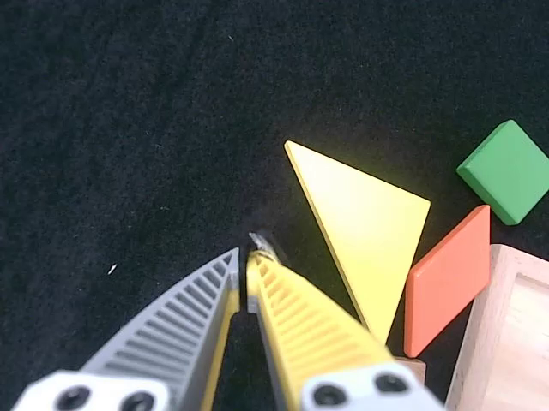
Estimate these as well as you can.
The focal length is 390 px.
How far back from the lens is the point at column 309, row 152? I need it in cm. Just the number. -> 16
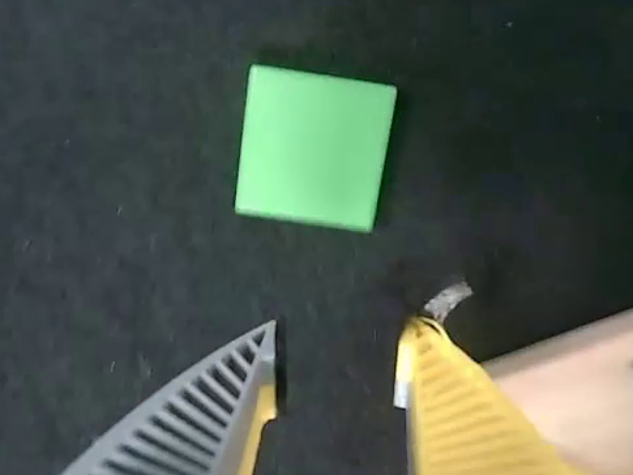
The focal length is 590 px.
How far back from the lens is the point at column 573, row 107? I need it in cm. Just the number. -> 14
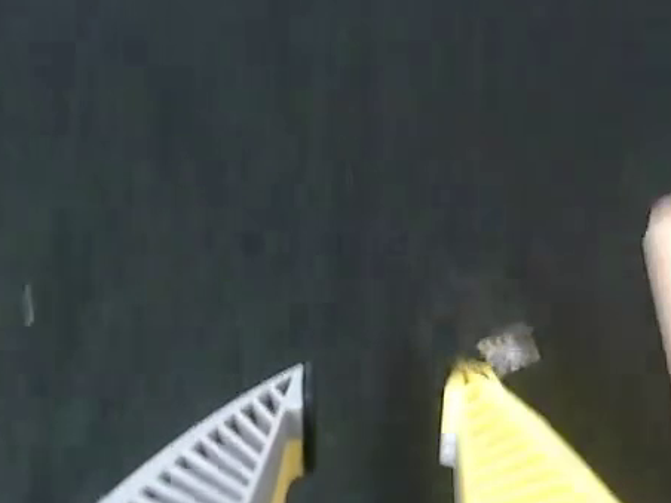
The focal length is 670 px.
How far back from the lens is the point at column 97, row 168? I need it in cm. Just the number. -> 19
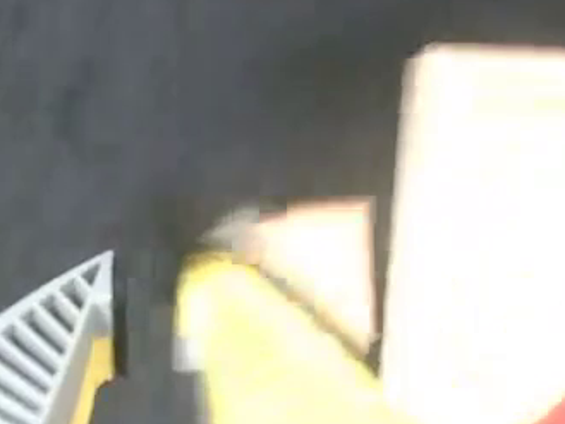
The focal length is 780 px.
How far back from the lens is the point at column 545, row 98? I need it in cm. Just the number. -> 19
